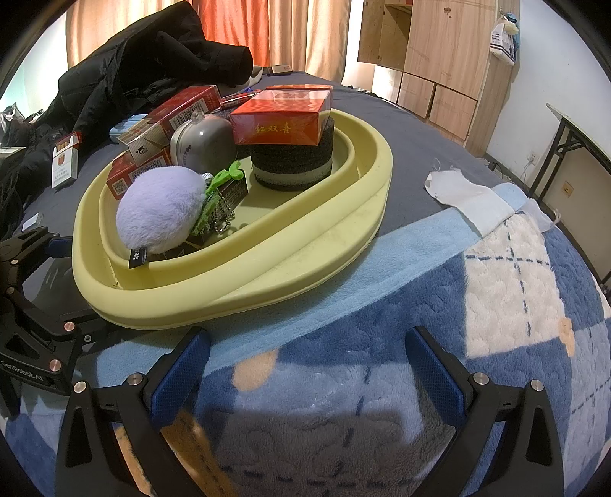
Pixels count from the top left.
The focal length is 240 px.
Q1. Ranking the spot at (376, 317) and the spot at (281, 410) by distance from the camera, which comes out farther? Reply in plain English.
A1. The spot at (376, 317) is deeper.

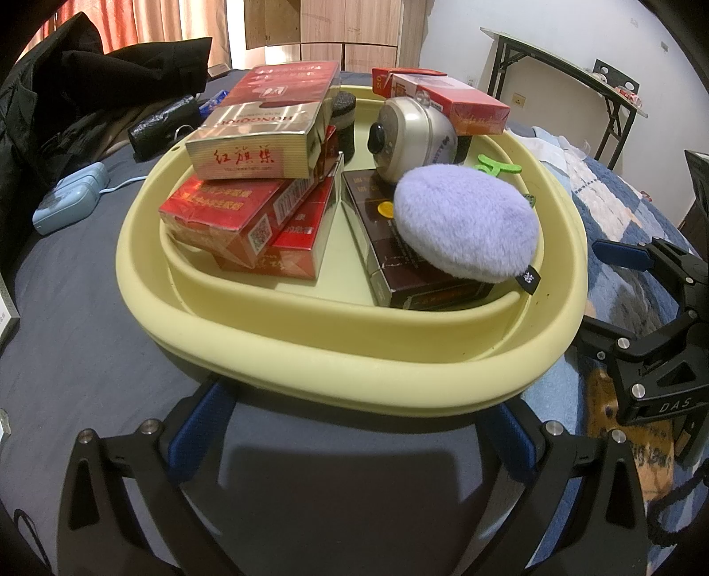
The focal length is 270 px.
Q2. Ranking the spot at (224, 445) and the spot at (531, 113) by distance from the camera, which comes out farther? Reply in plain English.
A2. The spot at (531, 113) is deeper.

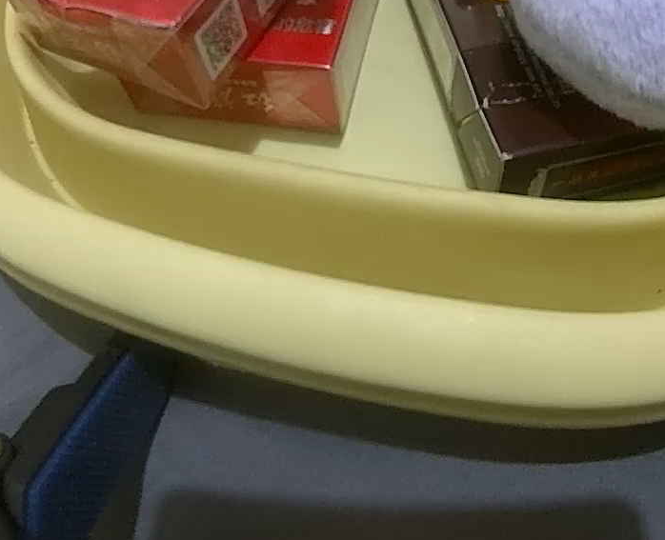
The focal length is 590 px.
Q3. Ranking the spot at (318, 351) and the spot at (266, 112) by distance from the camera, which comes out farther? Reply in plain English.
A3. The spot at (266, 112) is deeper.

